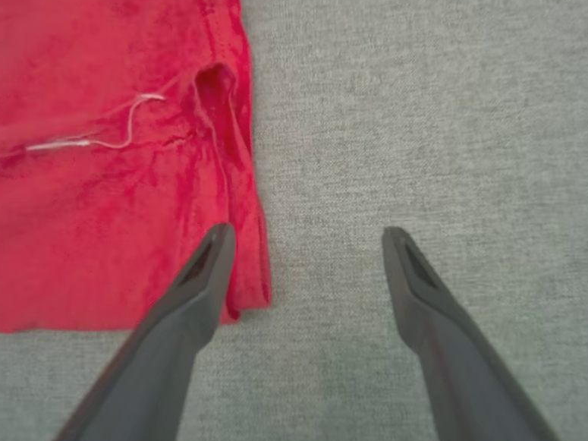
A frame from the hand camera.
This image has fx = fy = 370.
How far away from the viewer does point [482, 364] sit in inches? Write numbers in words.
three inches
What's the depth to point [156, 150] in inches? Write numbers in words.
six inches
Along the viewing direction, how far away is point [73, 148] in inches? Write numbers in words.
six inches
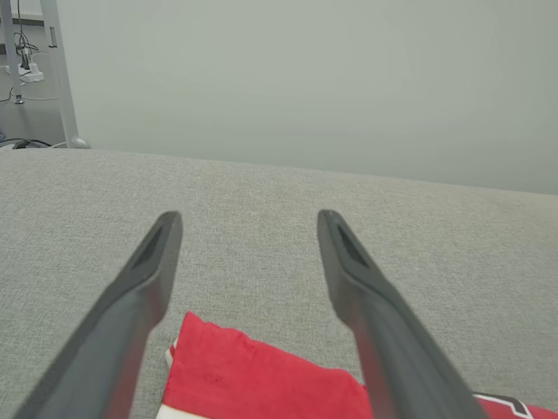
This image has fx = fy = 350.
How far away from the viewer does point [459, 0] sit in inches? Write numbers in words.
twenty-one inches
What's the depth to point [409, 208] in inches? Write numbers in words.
sixteen inches
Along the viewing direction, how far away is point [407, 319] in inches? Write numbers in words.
three inches
